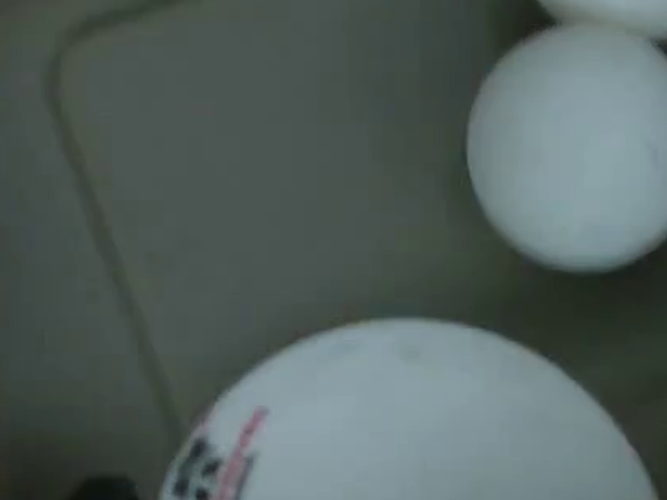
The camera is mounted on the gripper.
<question>How much distance separates the camera from the spot at pixel [358, 127]?</question>
<answer>0.273 m.</answer>
<question>Determine whether the spot at pixel [624, 492] is positioned at a distance of less than 0.08 m from the camera.</question>
<answer>No.</answer>
<question>Is the spot at pixel [148, 383] at a shallower depth than the spot at pixel [367, 412]?</question>
<answer>No.</answer>
<question>Which one's nearer, the spot at pixel [452, 157] or the spot at pixel [327, 455]?</question>
<answer>The spot at pixel [327, 455].</answer>
<question>Checking: how far is the spot at pixel [130, 229] from my camera right now?</question>
<answer>0.268 m.</answer>
<question>If you stretched a string from the spot at pixel [327, 455] straight to the spot at pixel [452, 157], how long would it be?</question>
<answer>0.174 m.</answer>
<question>Work out how far the spot at pixel [358, 127] is from the spot at pixel [130, 229].</question>
<answer>0.047 m.</answer>
